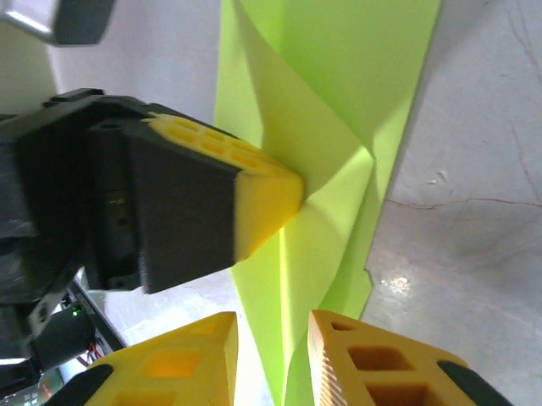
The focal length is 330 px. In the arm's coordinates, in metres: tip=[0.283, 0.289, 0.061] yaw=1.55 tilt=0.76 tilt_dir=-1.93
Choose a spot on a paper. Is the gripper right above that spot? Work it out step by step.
Paper: pixel (318, 75)
Going straight down, the gripper lands at: (358, 271)
Offset right in the picture ≈ -0.017 m
Offset up in the picture ≈ 0.073 m
Picture right, in the arm's axes = (cos(yaw), sin(yaw)) = (cos(1.55), sin(1.55)) = (0.021, 1.000)
Picture up, in the arm's axes = (-sin(yaw), cos(yaw)) = (-1.000, 0.021)
Move = offset right · picture right + offset up · picture up = -0.017 · (0.021, 1.000) + 0.073 · (-1.000, 0.021) = (-0.073, -0.015) m
Target = tip + move = (0.283, 0.289) + (-0.073, -0.015) = (0.210, 0.274) m
Distance to move = √((-0.073)² + (-0.015)²) = 0.075 m
Lined up (within 0.02 m)? 0.075 ≥ 0.02, so no
